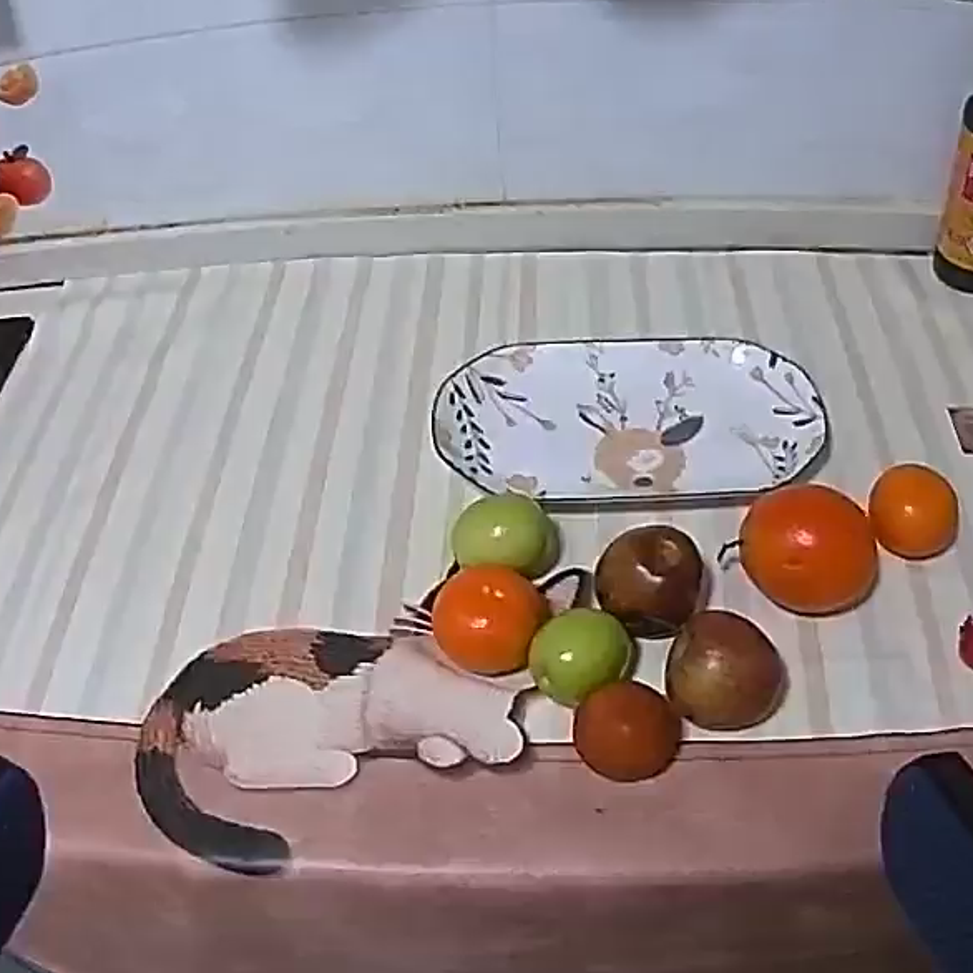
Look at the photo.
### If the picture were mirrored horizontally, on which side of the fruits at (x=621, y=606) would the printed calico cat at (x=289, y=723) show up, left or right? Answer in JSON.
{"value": "right"}

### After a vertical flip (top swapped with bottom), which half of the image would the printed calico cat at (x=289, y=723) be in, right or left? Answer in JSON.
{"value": "left"}

